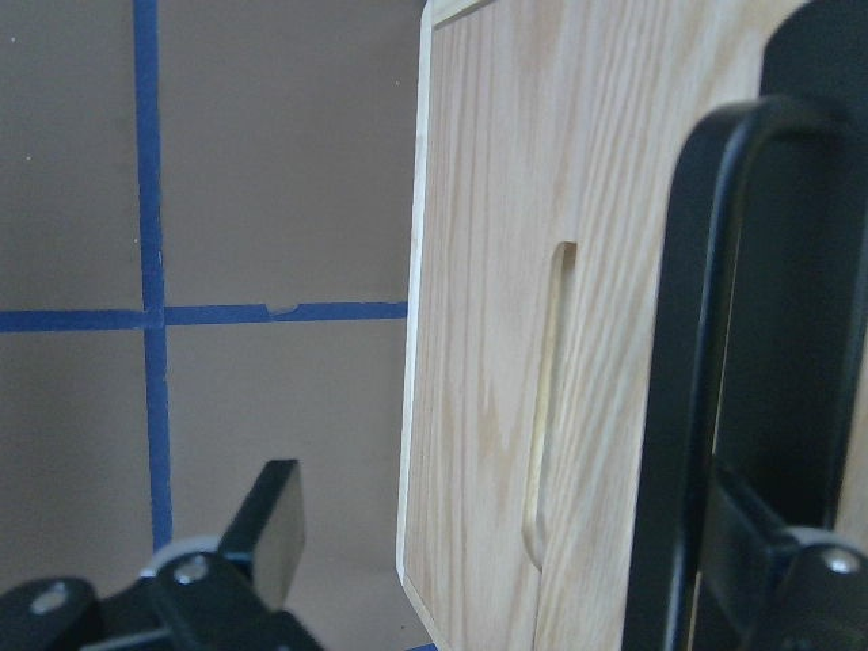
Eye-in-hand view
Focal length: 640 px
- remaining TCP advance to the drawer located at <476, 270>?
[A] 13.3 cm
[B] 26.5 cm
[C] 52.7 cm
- A
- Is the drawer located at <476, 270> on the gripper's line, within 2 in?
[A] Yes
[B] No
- A
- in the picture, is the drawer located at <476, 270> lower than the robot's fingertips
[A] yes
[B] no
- B
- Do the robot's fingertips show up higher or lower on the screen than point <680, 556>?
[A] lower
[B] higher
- B
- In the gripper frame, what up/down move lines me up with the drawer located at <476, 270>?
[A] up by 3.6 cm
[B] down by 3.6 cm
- A
